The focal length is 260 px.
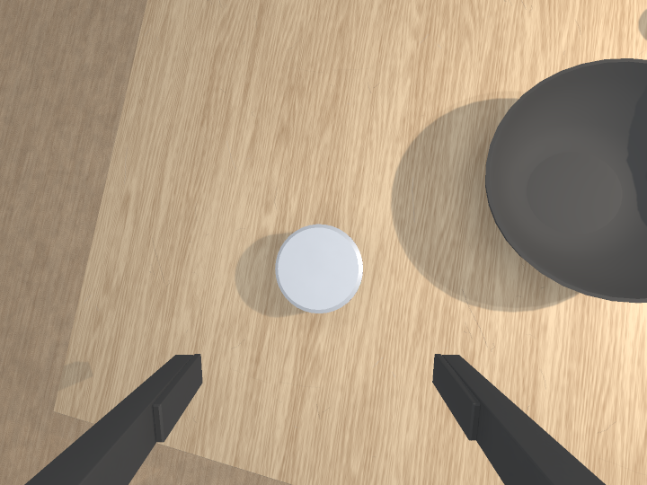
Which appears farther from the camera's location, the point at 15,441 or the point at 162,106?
the point at 15,441

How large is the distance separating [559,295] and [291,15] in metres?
0.420

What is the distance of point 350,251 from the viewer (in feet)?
0.802

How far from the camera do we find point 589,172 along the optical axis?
9.83 inches

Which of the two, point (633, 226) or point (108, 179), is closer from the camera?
point (633, 226)

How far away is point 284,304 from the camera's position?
28.4cm

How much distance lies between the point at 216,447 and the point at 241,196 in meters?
0.273

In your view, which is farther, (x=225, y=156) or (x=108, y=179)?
(x=108, y=179)

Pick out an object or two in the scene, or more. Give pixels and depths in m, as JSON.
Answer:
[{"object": "bowl", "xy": [577, 178], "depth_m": 0.251}, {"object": "can", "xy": [319, 268], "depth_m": 0.247}]

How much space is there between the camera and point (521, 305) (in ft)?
0.823

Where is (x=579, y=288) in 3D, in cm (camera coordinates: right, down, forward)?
(19.5, 3.5, 20.1)

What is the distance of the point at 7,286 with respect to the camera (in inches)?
51.46

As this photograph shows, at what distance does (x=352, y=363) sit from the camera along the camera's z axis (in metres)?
0.268

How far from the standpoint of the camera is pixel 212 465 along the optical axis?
42.30 inches

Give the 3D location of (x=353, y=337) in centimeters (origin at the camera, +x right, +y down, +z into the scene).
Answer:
(3.1, 9.7, 27.1)

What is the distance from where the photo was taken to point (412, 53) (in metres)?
0.291

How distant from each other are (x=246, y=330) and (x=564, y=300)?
31.5cm

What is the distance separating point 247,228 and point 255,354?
138mm
